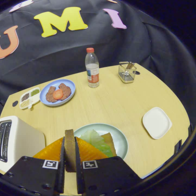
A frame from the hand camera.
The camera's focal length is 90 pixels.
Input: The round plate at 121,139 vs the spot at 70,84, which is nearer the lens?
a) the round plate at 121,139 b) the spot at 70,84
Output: a
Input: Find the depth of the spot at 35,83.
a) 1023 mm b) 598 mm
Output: b
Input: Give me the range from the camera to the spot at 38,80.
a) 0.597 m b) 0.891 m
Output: a
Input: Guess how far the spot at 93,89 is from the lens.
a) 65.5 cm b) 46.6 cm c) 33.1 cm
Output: b
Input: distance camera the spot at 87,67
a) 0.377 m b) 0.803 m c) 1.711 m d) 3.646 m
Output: a
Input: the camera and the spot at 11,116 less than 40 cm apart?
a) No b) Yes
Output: b
